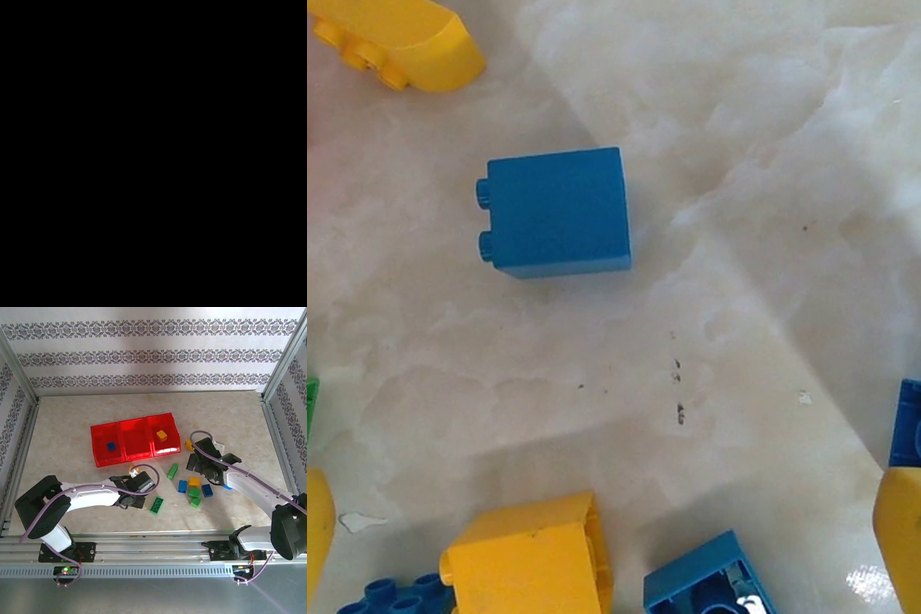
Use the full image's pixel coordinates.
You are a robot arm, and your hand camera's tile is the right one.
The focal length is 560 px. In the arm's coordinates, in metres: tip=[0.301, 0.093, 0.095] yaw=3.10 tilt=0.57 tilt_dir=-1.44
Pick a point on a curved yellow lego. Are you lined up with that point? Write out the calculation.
Curved yellow lego: at (383, 31)
Spot straight below the gripper: (632, 424)
Offset right in the picture: about -0.072 m
Offset up in the picture: about 0.120 m
Picture right, in the arm's axes = (cos(yaw), sin(yaw)) = (cos(3.10), sin(3.10)) = (-0.999, 0.042)
Picture up, in the arm's axes = (-sin(yaw), cos(yaw)) = (-0.042, -0.999)
Move = offset right * picture right + offset up * picture up = -0.072 * (-0.999, 0.042) + 0.120 * (-0.042, -0.999) = (0.067, -0.123) m
Target = tip + move = (0.301, 0.093) + (0.067, -0.123) = (0.368, -0.030) m
Distance to move = sqrt(0.067^2 + (-0.123)^2) = 0.140 m
Lined up (within 0.02 m)? 0.140 >= 0.02, so no
